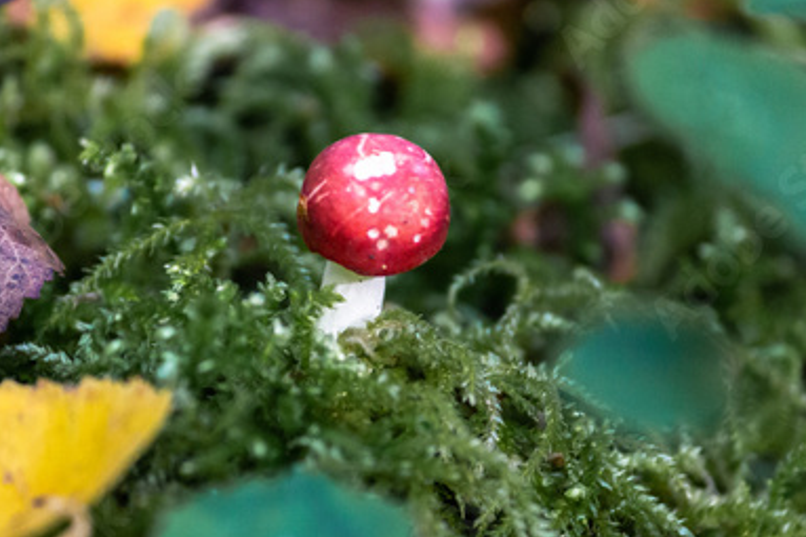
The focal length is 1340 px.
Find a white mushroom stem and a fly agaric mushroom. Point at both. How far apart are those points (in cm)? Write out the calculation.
White mushroom stem: pixel (352, 300), depth ≈ 22.2 cm
Fly agaric mushroom: pixel (371, 220), depth ≈ 20.5 cm
Gap in the image plane ≈ 1.3 cm
Depth gap = 22.2 - 20.5 = 1.7 cm
Straight-line distance = √(gap in the image plane² + depth gap²) = √(1.3² + 1.7²) = 2.1 cm
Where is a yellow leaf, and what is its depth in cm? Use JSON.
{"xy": [7, 464], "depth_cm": 17.3}
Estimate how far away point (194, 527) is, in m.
0.157
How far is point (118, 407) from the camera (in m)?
0.171
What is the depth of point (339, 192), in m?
0.207
